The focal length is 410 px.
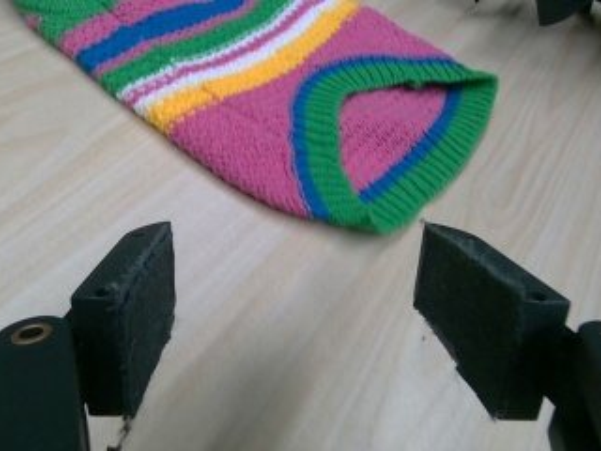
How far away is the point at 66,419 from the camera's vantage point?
0.05 meters

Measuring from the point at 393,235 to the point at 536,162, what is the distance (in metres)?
0.11

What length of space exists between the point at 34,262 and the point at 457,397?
0.15 metres

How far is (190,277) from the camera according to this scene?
0.14 metres

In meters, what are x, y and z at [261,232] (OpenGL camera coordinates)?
(-0.016, -0.003, -0.161)

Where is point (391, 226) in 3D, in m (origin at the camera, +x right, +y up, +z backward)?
(0.037, 0.000, -0.172)

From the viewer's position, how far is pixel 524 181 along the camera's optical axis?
0.713ft

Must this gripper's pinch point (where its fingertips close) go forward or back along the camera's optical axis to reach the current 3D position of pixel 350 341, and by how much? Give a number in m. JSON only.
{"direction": "forward", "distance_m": 0.031}

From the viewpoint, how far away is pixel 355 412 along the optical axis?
13.2cm

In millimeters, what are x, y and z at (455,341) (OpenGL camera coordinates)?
(33, -25, -90)

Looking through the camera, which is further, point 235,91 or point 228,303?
point 235,91

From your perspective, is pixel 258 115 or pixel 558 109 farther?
pixel 558 109

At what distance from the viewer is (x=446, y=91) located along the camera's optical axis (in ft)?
0.77

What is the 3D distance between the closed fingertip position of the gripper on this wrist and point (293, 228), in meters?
0.05

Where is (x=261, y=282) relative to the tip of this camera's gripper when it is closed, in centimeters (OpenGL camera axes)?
(-1.3, -1.3, -3.5)

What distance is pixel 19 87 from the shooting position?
0.555 feet

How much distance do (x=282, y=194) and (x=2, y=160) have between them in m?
0.11

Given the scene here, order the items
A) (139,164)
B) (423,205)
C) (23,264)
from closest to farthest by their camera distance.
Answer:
(23,264) → (139,164) → (423,205)

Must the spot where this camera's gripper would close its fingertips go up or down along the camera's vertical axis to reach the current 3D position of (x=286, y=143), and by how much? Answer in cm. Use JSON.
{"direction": "up", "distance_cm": 4.3}

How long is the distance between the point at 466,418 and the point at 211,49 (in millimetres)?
196

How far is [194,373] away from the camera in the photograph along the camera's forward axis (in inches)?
4.93

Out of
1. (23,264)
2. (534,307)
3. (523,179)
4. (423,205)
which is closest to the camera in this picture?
(534,307)

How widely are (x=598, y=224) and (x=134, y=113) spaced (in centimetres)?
22.7

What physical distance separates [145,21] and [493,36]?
236mm

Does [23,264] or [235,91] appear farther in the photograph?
[235,91]

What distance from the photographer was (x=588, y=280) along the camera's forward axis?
0.622 feet

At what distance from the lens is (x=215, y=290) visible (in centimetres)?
14.2
